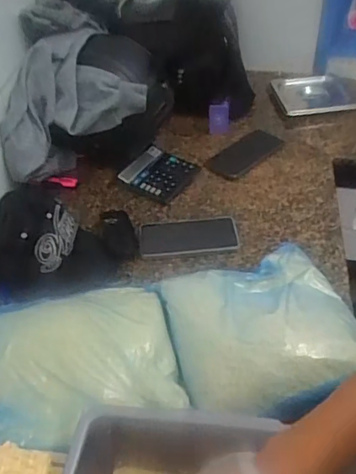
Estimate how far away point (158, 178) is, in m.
0.977
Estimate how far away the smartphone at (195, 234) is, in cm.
86.9
